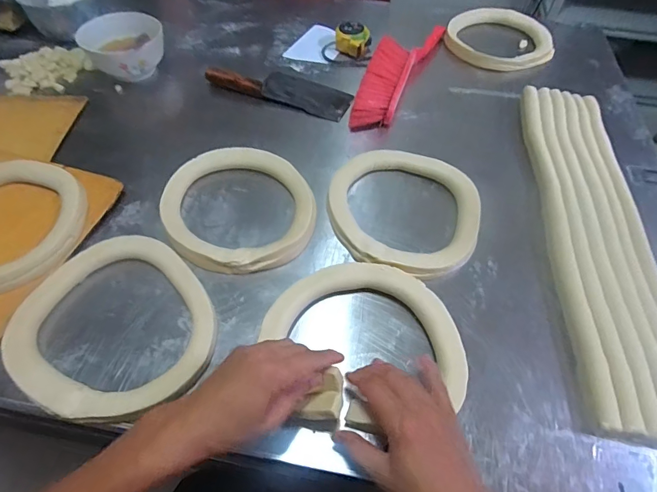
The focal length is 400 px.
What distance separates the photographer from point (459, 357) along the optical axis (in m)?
0.449

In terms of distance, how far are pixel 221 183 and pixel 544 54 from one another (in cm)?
76.0

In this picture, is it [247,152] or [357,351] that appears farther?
[247,152]

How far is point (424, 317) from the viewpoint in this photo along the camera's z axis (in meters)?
0.484

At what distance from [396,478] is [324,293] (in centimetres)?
22.0

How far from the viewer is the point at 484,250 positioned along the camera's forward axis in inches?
22.17

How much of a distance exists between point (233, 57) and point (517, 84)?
0.605m

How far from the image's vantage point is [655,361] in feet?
1.483

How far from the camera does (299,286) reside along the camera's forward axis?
0.489 metres

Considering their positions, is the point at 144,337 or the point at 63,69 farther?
the point at 63,69

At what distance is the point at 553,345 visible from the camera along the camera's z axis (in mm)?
489

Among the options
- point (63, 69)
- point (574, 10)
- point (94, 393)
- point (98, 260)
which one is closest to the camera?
point (94, 393)

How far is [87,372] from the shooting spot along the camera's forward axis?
453mm

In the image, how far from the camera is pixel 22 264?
20.14 inches

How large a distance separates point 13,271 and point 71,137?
0.303 metres

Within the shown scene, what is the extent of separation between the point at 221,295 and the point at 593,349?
0.456 meters

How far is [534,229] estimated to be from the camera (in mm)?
590

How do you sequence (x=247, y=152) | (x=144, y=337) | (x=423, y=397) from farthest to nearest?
1. (x=247, y=152)
2. (x=144, y=337)
3. (x=423, y=397)

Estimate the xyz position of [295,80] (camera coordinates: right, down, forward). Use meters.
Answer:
(-0.067, -0.331, 0.799)

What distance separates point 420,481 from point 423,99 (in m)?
0.666

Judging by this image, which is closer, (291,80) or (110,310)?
(110,310)

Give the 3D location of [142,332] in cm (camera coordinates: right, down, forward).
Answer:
(-22.6, 10.5, 48.5)

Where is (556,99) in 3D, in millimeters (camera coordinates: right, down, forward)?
(417, -269, 731)
